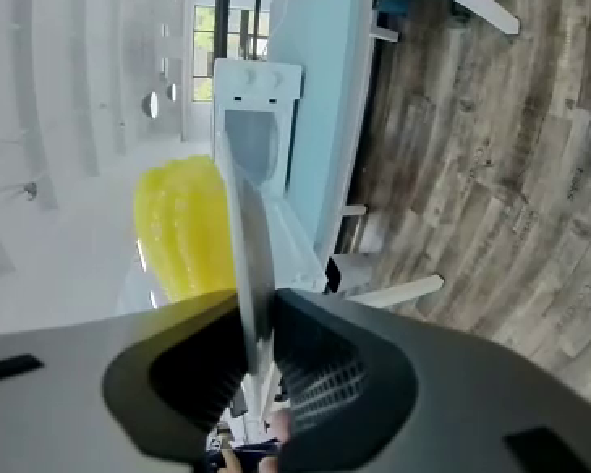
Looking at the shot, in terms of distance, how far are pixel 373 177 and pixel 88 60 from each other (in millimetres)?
5141

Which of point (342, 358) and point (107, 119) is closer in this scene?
point (342, 358)

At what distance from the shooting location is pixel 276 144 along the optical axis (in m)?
0.746

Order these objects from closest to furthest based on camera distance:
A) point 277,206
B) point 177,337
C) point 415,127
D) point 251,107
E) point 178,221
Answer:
point 177,337, point 178,221, point 251,107, point 277,206, point 415,127

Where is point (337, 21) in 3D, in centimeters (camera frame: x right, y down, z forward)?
(10.5, -44.7, 39.3)

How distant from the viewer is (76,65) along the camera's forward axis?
249.9 centimetres

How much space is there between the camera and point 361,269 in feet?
5.449

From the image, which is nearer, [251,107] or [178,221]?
[178,221]

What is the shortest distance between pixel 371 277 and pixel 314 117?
53.15 inches

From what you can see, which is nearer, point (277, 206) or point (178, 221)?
point (178, 221)

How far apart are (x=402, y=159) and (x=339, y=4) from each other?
1.037 metres

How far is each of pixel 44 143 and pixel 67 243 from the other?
5.285 ft

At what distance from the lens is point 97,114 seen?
3.486 meters

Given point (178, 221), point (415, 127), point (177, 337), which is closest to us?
point (177, 337)

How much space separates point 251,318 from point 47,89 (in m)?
4.609

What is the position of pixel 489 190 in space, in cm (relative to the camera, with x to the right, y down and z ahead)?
(77.9, -14.0, 85.1)

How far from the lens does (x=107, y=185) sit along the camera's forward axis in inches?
161.95

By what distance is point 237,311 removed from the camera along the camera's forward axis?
9.7 centimetres

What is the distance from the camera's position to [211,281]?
0.360ft

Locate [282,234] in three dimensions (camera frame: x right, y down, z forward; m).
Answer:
(-0.034, -0.006, 0.668)

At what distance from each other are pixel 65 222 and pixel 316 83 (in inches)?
177.69

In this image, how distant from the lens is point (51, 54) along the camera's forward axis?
1872 millimetres

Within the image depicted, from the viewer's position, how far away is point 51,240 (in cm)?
271.9
